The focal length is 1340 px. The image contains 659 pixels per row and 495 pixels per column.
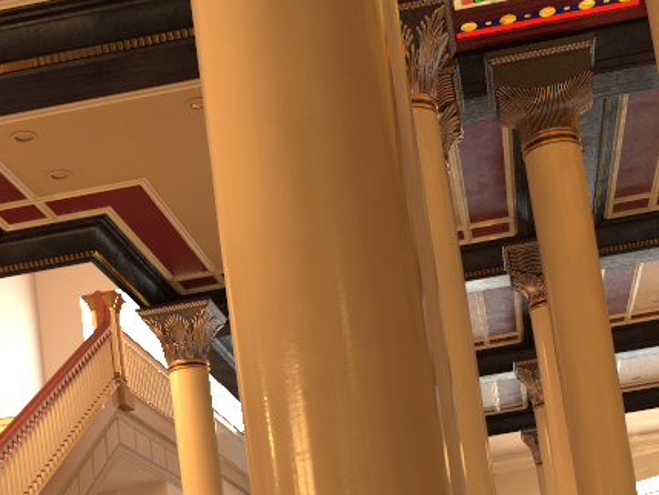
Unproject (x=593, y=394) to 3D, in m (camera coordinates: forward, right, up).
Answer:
(7.75, 1.56, -0.84)

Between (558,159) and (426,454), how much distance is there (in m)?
6.21

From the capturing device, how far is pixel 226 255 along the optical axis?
7.94 ft

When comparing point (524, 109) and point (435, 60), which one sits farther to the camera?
point (524, 109)

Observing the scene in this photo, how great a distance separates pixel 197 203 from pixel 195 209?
0.12 metres

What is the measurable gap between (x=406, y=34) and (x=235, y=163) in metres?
5.38

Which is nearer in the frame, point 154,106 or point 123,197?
point 154,106

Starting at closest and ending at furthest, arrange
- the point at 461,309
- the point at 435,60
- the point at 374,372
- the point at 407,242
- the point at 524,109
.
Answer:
1. the point at 374,372
2. the point at 407,242
3. the point at 461,309
4. the point at 435,60
5. the point at 524,109

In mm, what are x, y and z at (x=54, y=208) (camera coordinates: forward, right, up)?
(10483, -2065, 263)

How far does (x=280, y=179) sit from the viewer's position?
7.71 ft

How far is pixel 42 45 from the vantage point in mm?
7924

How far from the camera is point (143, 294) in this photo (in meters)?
11.9

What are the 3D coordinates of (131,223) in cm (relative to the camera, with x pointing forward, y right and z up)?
(1096, -156, 16)

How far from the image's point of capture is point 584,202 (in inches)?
323

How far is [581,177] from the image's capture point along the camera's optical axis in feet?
27.1

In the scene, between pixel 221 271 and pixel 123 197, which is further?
pixel 221 271

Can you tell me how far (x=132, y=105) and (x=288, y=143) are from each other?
6897 mm

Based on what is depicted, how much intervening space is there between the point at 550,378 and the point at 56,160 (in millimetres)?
4430

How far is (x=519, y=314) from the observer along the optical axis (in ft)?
48.2

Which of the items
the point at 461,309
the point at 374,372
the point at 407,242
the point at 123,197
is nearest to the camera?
the point at 374,372

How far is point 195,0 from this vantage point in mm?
2585

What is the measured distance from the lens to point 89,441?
596 inches

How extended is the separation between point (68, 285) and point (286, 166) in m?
24.6
